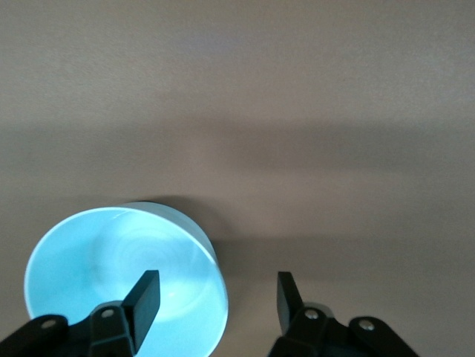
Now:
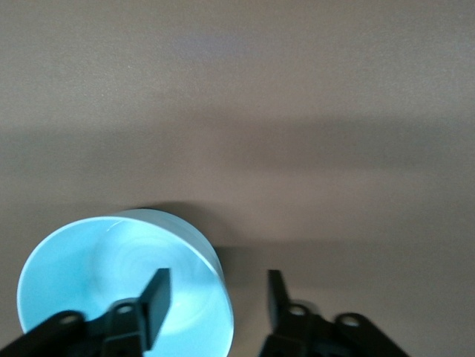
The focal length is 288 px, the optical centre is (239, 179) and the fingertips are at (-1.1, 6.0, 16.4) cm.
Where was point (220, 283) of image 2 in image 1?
[216, 274]
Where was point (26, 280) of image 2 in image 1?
[32, 269]
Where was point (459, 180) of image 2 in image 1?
[434, 180]
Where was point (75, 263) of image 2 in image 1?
[77, 253]
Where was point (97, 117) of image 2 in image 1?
[102, 115]
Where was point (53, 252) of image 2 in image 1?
[57, 242]
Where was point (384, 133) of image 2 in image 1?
[368, 136]
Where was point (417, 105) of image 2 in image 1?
[397, 111]
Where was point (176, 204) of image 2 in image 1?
[175, 198]
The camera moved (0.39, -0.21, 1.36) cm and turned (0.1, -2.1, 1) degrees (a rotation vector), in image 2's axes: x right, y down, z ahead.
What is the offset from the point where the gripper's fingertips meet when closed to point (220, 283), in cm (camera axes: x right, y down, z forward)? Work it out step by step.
Same point in image 1: (216, 274)
Lens distortion: small, but there's too little parallax to triangulate reliably
Estimated depth ~ 14.1 cm
Right of the camera = (x - centre x) * depth / focal length = (220 - 239) * 14.1 / 288 = -0.9 cm
Down from the camera = (y - centre y) * depth / focal length = (283 - 179) * 14.1 / 288 = 5.1 cm
Offset = (right, down, depth) - fingertips = (-0.9, 5.1, 14.1) - (-1.1, 6.0, 16.4) = (0.2, -0.9, -2.3) cm
Is that point where the fingertips would close? maybe
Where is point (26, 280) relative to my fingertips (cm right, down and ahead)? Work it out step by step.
Same point in image 1: (32, 269)
Lens distortion: small
With the camera's turn undone = (32, 269) rotated by (-0.1, 2.1, -1) degrees = (49, 271)
Shift in x = 49 - 26 = 23 px
Pixels from centre = 49 - 239 = -190 px
Depth = (focal length * move right - pixels from centre * move ahead) / shift = (288 * 0.39 - (-190) * 1.36) / 23 = (112.32 - (-258.4)) / 23 = 370.72 / 23 = 16.1 cm
Right of the camera ~ -12.1 cm
Down from the camera ~ 5.7 cm
Offset = (right, down, depth) - fingertips = (-12.1, 5.7, 16.1) - (-1.1, 6.0, 16.4) = (-11.0, -0.3, -0.3) cm
Is that point where the fingertips would close? no
